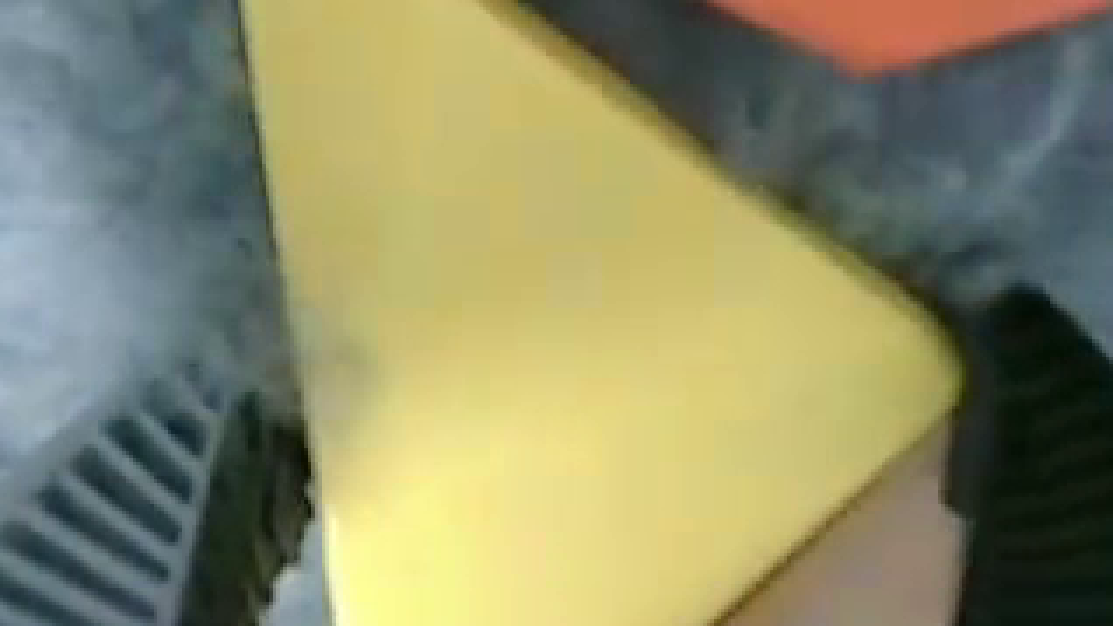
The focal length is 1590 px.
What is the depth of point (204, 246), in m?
0.102
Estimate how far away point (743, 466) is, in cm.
11.1
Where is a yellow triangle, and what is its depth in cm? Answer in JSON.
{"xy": [596, 382], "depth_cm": 10.7}
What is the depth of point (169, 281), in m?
0.103
